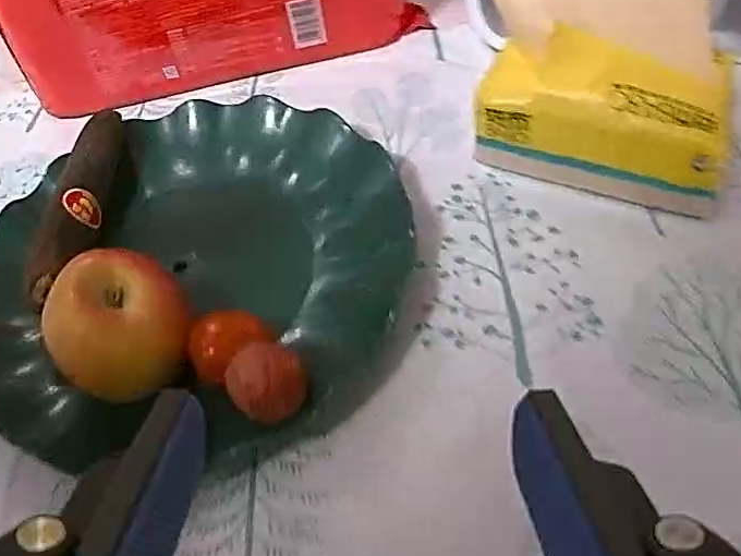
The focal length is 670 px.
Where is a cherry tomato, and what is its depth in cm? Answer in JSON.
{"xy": [223, 333], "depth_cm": 27.0}
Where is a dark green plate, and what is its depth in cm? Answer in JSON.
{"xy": [278, 214], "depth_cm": 35.7}
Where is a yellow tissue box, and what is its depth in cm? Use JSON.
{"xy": [593, 116], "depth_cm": 31.0}
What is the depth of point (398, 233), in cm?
31.1
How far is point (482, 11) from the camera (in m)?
0.41
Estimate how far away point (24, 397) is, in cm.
28.1
